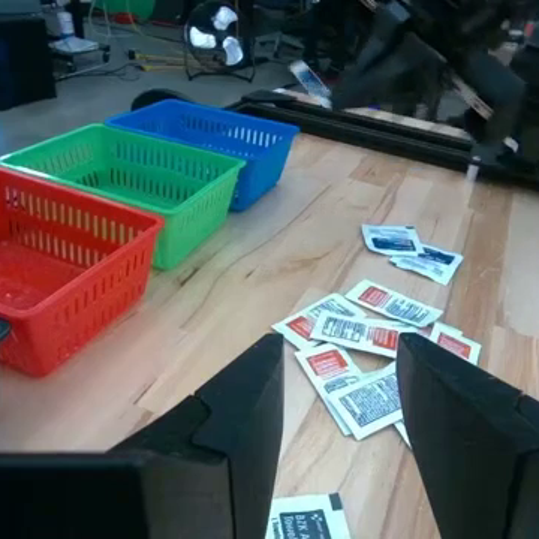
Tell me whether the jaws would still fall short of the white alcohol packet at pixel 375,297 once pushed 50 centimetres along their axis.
no
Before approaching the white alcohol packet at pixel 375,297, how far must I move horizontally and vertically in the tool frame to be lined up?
4.4 centimetres right; 8.1 centimetres down
